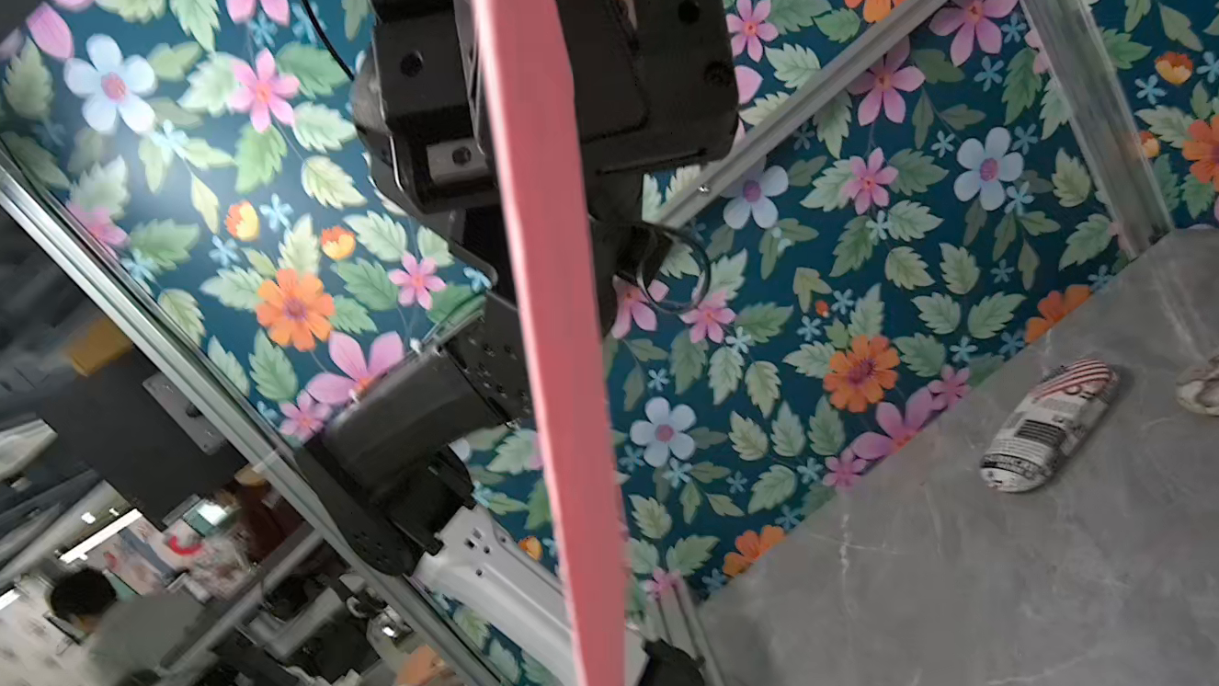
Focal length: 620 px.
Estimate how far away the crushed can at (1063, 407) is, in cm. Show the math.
Physical size ~ 16.7 cm
Endpoints: (996, 489), (1102, 361)
Size in the image = sqrt((1102 - 996)**2 + (489 - 361)**2) = 166 px
Depth = focal length * physical size / size in the image = 620 * 16.7 / 166 = 62.4 cm
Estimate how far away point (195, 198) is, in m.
0.692
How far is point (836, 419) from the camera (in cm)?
84.2
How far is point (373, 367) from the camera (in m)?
0.760
